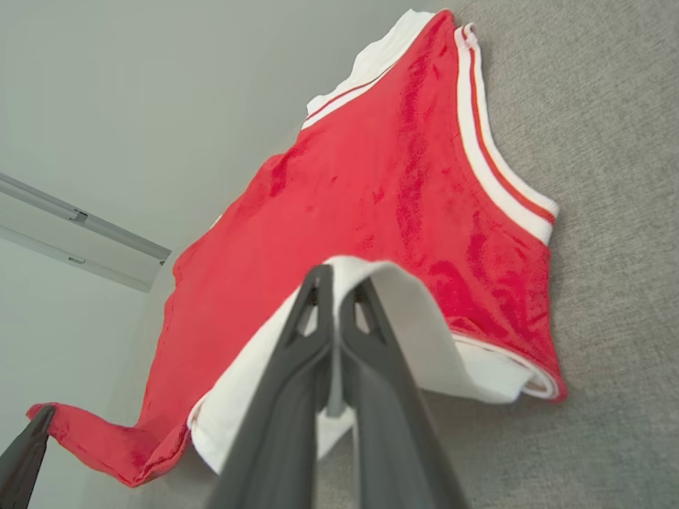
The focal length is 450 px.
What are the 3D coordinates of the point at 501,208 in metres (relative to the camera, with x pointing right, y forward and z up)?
(0.069, 0.192, 0.020)

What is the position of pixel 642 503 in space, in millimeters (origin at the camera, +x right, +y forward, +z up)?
(86, 129, -70)

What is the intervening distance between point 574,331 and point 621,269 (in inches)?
1.02

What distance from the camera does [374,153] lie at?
0.278 meters

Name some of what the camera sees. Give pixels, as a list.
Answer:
- white sleeve (440,343)

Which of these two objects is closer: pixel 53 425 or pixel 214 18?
pixel 53 425

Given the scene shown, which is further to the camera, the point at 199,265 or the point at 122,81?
the point at 122,81

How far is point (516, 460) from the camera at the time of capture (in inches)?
6.26

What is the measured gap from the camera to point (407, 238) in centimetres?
21.8

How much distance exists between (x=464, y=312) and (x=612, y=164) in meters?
0.077

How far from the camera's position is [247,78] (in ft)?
2.498

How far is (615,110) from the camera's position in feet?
0.569

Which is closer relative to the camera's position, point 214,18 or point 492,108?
point 492,108

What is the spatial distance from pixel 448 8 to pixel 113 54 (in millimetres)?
641

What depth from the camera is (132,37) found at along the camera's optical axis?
2.328 ft

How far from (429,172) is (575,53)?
83 mm

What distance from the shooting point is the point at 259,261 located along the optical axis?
36.4 cm

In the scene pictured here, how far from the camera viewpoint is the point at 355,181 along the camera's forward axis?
28.7 cm
